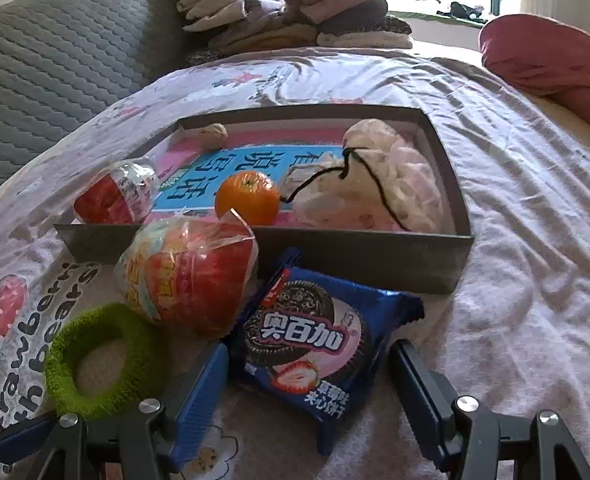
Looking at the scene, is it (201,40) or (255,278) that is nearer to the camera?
(255,278)

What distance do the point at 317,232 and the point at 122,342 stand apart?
11.6 cm

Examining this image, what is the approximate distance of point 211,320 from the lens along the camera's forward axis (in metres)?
0.12

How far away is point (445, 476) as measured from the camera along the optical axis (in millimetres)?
74

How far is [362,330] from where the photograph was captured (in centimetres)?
10.2

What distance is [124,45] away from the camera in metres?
0.82

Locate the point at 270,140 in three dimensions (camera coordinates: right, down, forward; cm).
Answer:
(-2.7, -10.8, 31.3)

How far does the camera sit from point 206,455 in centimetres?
9.4

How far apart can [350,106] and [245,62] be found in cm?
63.2

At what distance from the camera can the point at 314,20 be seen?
3.093ft

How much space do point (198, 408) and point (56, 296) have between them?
18.2 cm

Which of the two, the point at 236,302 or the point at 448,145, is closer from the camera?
the point at 236,302

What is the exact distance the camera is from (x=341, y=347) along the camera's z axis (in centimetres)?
10.0

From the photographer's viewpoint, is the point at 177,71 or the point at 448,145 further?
the point at 177,71

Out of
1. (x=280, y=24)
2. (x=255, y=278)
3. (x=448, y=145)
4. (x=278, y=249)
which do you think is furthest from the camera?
(x=280, y=24)

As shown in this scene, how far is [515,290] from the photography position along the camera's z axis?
0.13 metres

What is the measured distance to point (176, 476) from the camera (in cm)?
8.7

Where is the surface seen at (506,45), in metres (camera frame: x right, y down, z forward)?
(0.538, -0.535, 0.513)

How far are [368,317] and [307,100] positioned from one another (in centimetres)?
40.2

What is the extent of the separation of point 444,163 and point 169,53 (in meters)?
1.33

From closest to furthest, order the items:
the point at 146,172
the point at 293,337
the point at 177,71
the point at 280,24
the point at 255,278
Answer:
the point at 293,337 → the point at 255,278 → the point at 146,172 → the point at 177,71 → the point at 280,24

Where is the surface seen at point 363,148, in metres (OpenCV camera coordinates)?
(0.038, -0.053, 0.163)

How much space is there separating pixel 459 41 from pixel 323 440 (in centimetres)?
305.5
